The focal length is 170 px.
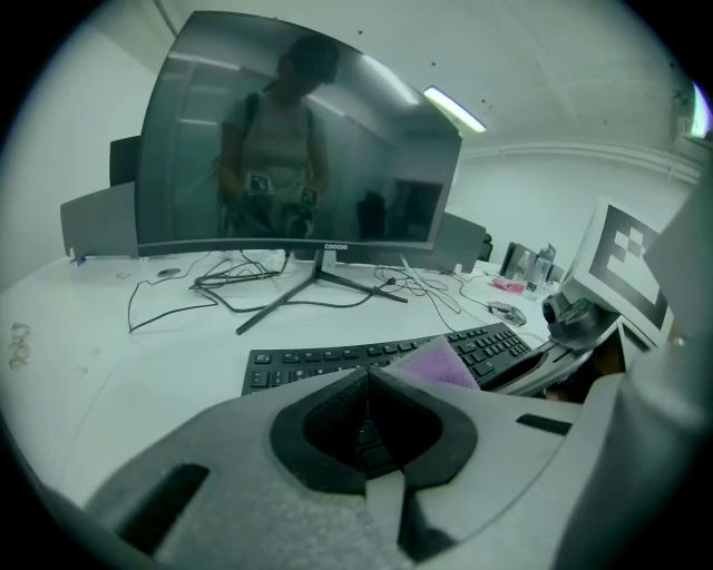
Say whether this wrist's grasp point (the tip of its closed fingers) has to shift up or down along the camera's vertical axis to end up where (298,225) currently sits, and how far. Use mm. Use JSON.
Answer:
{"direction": "up", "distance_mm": 145}

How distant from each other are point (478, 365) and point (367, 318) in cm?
18.9

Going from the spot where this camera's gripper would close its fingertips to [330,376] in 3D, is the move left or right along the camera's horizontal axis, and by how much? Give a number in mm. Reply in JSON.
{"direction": "left", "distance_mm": 26}

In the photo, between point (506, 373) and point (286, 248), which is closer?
point (506, 373)

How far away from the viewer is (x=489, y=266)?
121.5 cm

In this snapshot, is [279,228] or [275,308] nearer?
[279,228]

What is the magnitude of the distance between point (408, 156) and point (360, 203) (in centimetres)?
14.9

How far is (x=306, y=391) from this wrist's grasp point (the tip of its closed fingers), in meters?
0.052

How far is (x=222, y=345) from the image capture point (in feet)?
0.571

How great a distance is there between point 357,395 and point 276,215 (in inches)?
9.56

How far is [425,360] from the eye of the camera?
12.3cm

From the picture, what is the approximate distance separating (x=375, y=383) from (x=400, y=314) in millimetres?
246

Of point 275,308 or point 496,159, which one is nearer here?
point 275,308

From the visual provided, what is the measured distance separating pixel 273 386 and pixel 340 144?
32.1cm

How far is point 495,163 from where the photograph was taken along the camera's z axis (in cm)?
229.9

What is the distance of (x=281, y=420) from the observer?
4.9cm

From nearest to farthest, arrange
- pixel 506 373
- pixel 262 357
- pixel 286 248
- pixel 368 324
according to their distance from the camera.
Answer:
1. pixel 506 373
2. pixel 262 357
3. pixel 286 248
4. pixel 368 324

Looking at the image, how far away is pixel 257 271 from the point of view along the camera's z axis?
39.6 centimetres

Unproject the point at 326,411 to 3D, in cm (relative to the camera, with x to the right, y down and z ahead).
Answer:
(-1.5, 5.7, 6.4)

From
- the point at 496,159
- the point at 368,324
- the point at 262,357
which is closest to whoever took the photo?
the point at 262,357

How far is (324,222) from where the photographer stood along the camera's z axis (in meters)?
0.264

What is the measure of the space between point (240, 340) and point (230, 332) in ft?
0.079

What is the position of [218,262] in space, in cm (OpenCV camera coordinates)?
(-40.4, -6.4, 39.4)

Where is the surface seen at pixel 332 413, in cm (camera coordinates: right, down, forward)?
(-1.3, 6.1, 6.7)

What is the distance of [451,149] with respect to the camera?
33.4cm

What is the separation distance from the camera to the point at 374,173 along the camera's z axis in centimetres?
26.9

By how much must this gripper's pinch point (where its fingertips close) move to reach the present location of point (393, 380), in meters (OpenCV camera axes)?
(0.010, 0.001, -0.023)
